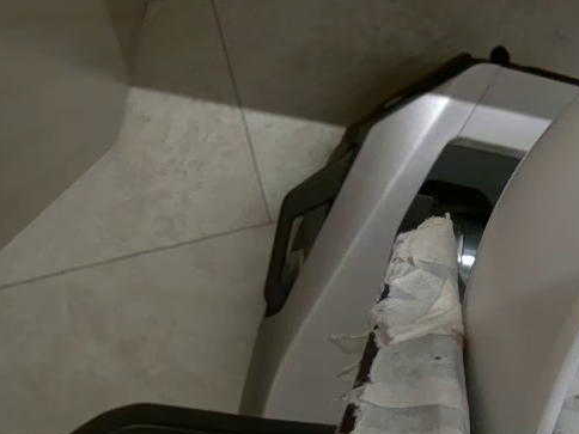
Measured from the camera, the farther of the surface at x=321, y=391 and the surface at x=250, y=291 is the surface at x=250, y=291.
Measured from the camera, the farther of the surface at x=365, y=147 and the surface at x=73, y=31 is the surface at x=365, y=147.
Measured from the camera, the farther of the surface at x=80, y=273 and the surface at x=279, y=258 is the surface at x=80, y=273.
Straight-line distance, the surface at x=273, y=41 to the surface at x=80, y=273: 17 inches.
